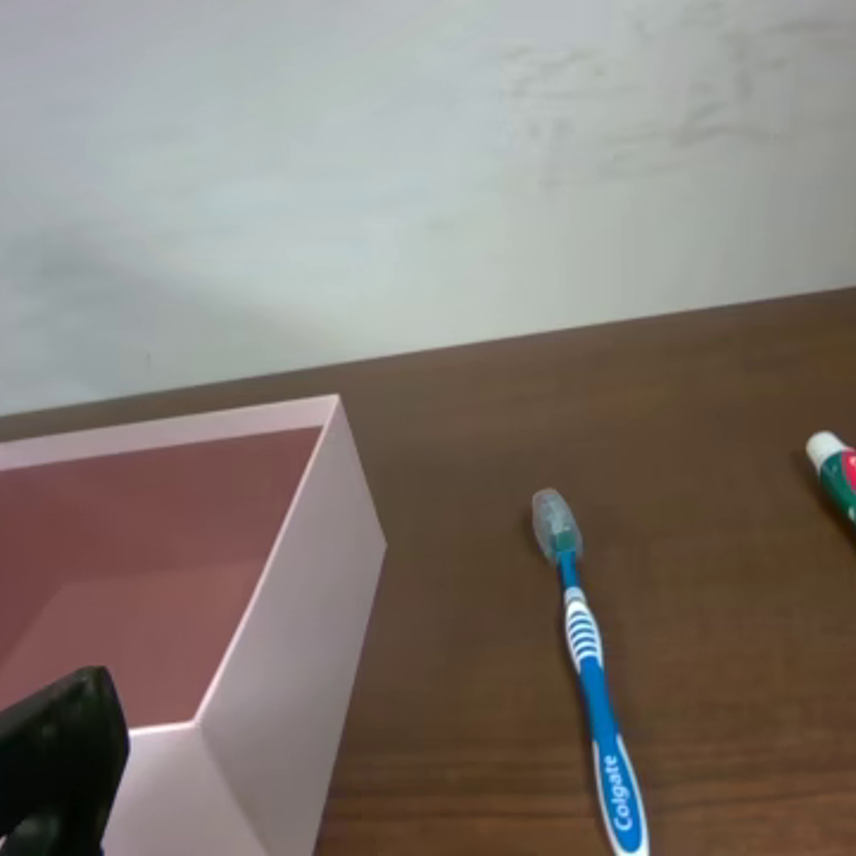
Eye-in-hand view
<question>Is the blue toothbrush near (559, 536) rightward of where the gripper currently is? True or false?</question>
<answer>true</answer>
<question>How far must the jaws travel forward to reach the level of the blue toothbrush near (559, 536)? Tell me briefly.</question>
<answer>Something like 23.9 cm.</answer>
